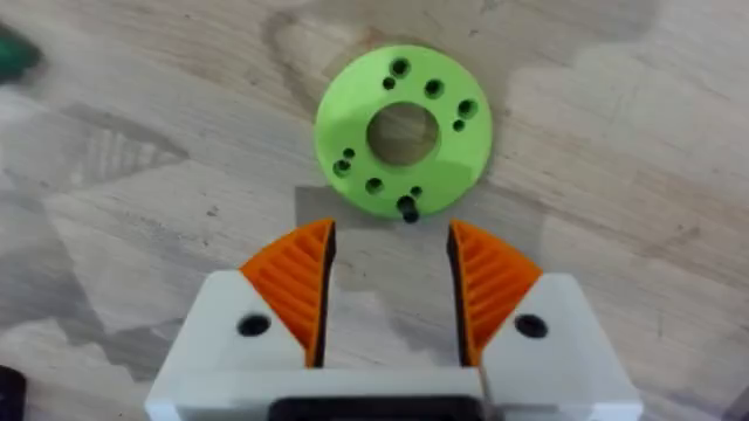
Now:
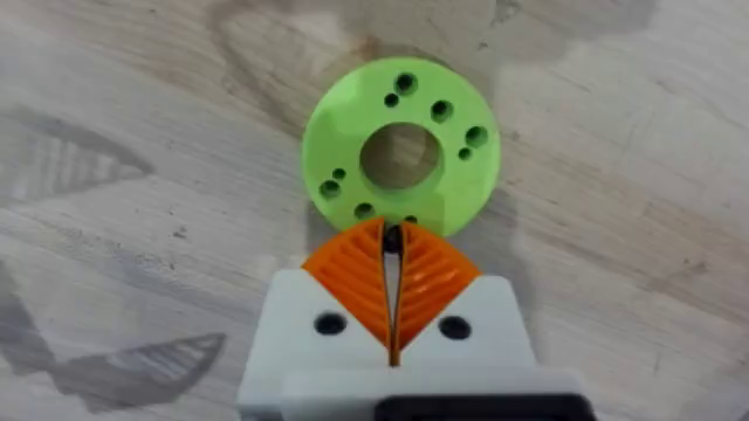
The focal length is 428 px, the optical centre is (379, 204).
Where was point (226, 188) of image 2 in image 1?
[251, 170]
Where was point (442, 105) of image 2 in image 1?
[435, 84]
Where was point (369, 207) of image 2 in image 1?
[378, 182]
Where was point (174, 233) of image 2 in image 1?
[208, 212]
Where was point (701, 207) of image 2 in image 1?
[690, 174]
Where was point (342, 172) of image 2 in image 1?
[351, 151]
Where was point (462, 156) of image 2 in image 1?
[456, 128]
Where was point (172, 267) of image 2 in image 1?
[206, 243]
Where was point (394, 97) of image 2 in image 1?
[392, 80]
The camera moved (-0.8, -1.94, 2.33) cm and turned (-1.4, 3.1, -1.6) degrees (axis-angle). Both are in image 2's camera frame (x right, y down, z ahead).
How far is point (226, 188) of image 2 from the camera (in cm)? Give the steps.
In image 1: (251, 170)
Lens distortion: small
With the camera's turn undone = (251, 170) rotated by (1.4, -3.1, 1.6) degrees = (226, 155)
Disparity in y = 155 - 188 = -33 px
Pixels from centre = 155 - 204 = -49 px
Depth = (focal length * move down - pixels from centre * move ahead) / disparity = (428 * (-1.94) - (-49) * 2.33) / (-33) = (-830.32 - (-114.17)) / (-33) = -716.15 / (-33) = 21.7 cm
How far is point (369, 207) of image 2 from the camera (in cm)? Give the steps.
In image 1: (378, 182)
Lens distortion: small
With the camera's turn undone = (378, 182) rotated by (1.4, -3.1, 1.6) degrees = (356, 171)
Disparity in y = 171 - 207 = -36 px
Pixels from centre = 171 - 204 = -33 px
Depth = (focal length * move down - pixels from centre * move ahead) / disparity = (428 * (-1.94) - (-33) * 2.33) / (-36) = (-830.32 - (-76.89)) / (-36) = -753.43 / (-36) = 20.9 cm
